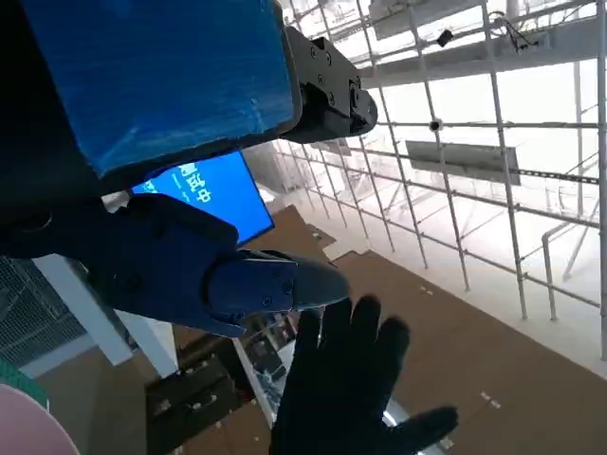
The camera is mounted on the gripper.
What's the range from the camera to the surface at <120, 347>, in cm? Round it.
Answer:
97 cm
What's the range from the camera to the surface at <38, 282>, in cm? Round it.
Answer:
107 cm
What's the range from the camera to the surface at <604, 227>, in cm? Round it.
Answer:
210 cm
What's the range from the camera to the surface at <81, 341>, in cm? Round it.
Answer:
112 cm
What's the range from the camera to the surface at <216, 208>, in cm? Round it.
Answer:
113 cm
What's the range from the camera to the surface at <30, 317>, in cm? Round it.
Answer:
108 cm
